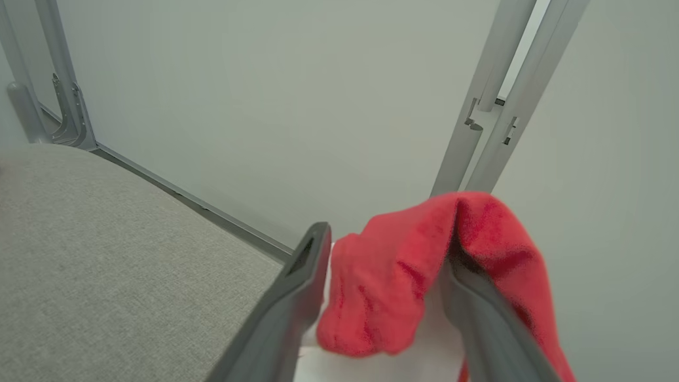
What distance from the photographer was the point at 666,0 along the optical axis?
27.5 centimetres

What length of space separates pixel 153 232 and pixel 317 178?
0.298 metres

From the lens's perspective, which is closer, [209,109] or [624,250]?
[624,250]

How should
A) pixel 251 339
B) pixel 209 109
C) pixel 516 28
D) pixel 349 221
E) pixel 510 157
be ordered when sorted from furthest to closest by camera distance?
pixel 209 109 > pixel 349 221 > pixel 510 157 > pixel 516 28 > pixel 251 339

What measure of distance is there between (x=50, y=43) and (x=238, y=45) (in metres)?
0.582

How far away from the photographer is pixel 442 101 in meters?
0.433

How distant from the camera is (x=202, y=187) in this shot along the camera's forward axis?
784 millimetres

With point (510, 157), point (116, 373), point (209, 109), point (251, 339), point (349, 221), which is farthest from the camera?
point (209, 109)

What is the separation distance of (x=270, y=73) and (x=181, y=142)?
32.1 centimetres

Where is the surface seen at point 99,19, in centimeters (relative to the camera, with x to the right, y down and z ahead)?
(-51.3, -36.8, 73.1)

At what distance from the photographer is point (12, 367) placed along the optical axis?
21.0cm

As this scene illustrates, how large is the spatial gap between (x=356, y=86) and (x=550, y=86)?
25.8 cm

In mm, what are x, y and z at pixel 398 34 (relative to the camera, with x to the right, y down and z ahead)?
(79, -208, 432)

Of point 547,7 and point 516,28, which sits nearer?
point 547,7

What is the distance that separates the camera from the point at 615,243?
1.211 ft

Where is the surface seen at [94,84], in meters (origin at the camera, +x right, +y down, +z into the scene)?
(-0.601, -0.263, 0.843)

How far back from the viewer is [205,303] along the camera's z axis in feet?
0.926

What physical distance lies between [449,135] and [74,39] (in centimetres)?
90.4

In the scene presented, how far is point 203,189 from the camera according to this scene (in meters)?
0.783

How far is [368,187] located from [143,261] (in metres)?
0.340

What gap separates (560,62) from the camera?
0.339 metres

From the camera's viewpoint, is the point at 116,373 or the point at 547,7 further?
the point at 547,7

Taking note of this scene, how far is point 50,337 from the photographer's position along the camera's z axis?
0.760ft
